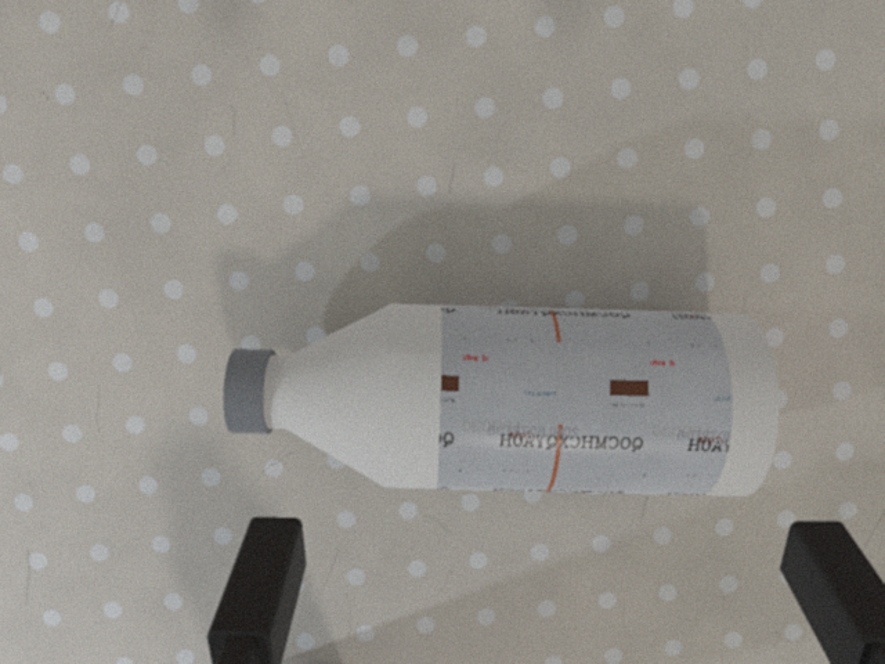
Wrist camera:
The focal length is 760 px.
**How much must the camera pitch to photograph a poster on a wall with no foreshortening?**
Approximately 80°

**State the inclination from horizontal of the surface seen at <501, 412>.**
Approximately 5°

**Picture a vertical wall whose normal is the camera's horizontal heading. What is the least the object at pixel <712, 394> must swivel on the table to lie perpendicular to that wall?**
Approximately 84°

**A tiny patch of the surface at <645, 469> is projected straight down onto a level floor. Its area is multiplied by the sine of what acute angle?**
Approximately 61°

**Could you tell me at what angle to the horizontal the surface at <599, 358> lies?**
Approximately 39°

